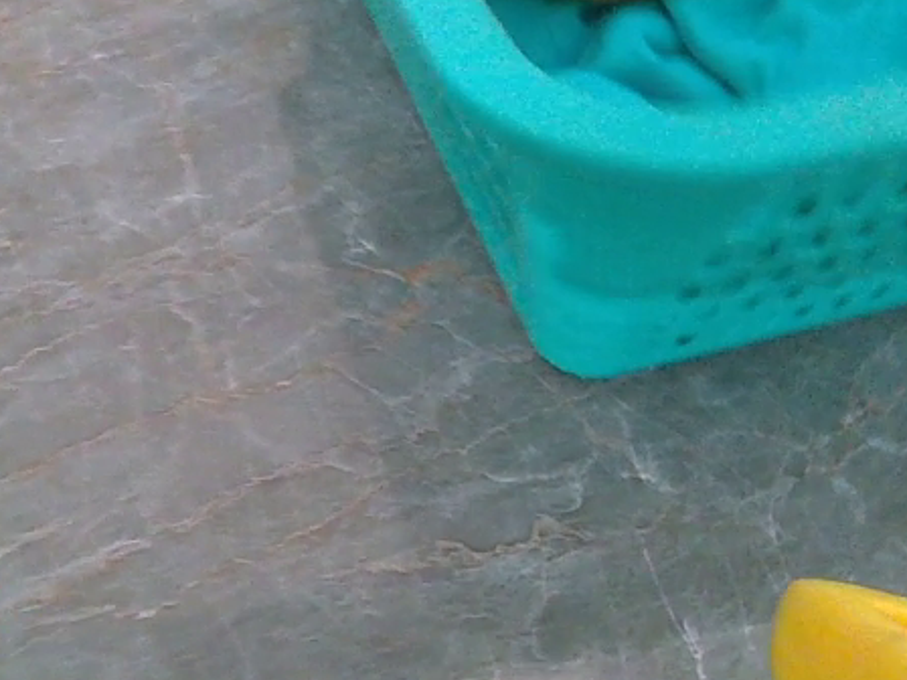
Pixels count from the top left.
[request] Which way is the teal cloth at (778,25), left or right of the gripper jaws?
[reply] right
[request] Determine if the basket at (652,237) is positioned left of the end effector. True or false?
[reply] False
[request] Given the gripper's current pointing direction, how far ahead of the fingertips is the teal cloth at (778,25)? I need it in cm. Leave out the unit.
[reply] 11.7
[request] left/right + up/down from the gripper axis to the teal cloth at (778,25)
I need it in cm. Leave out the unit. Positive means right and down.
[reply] 8.9, -5.6
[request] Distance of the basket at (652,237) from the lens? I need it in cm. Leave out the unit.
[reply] 13.2
